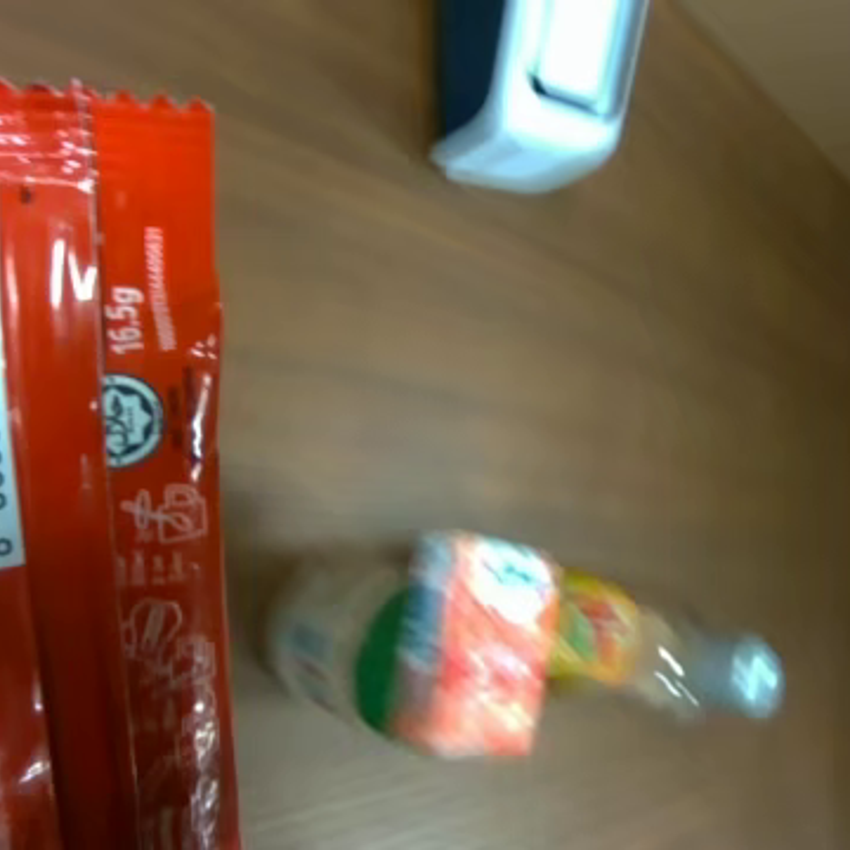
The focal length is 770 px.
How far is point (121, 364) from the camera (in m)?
0.07
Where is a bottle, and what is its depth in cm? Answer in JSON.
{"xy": [697, 671], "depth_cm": 32.6}
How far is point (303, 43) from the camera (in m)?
0.34
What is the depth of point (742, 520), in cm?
65.4
